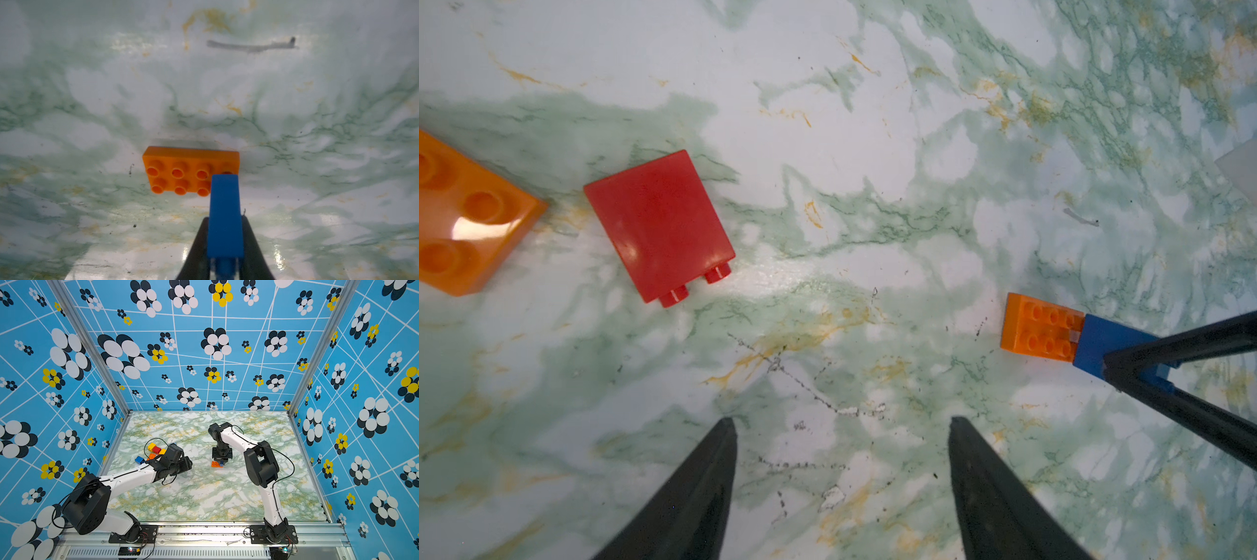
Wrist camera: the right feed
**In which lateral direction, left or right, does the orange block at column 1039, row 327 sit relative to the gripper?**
Pretty sure it's right.

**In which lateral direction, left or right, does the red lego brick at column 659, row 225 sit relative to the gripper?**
Pretty sure it's left.

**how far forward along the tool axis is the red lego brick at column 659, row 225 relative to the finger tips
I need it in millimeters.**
Still 38mm.

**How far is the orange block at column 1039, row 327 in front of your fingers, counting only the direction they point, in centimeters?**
About 9.5cm, forward only.

